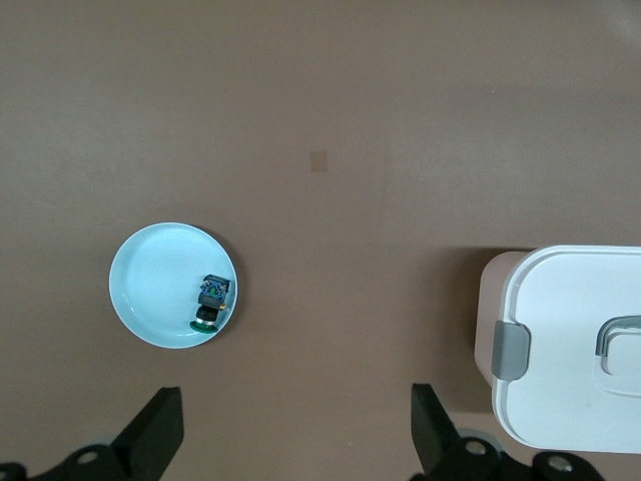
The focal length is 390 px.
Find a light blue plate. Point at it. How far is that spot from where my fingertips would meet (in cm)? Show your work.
Where the fingertips would meet: at (299, 391), depth ≈ 16.4 cm
Light blue plate: at (161, 265), depth ≈ 57.0 cm
Ahead = object depth - fingertip depth = 57.0 - 16.4 = 40.6 cm
Right of the fingertips ≈ -22.8 cm
Down from the fingertips ≈ -3.3 cm
Distance = sqrt(ahead^2 + right^2 + down^2) = sqrt(40.6^2 + (-22.8)^2 + (-3.3)^2) = 46.7 cm
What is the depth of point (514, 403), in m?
0.44
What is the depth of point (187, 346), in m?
0.57
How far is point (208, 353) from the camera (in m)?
0.59
